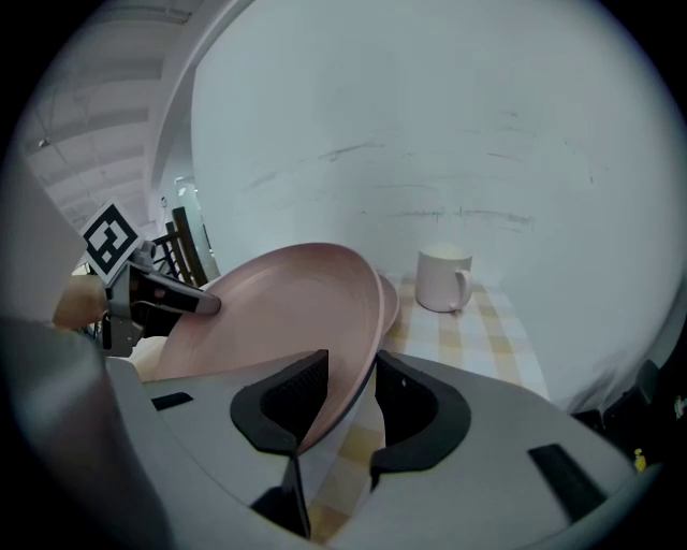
lens-to-point at (x=234, y=208) distance (centimeters): 57.6
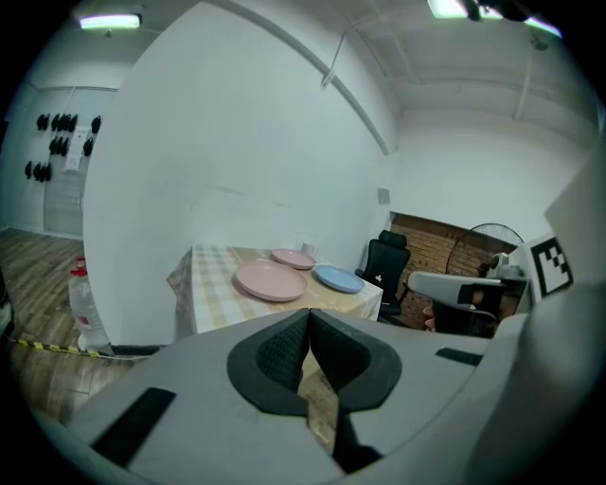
lens-to-point at (x=257, y=120) distance (centimeters): 58.9
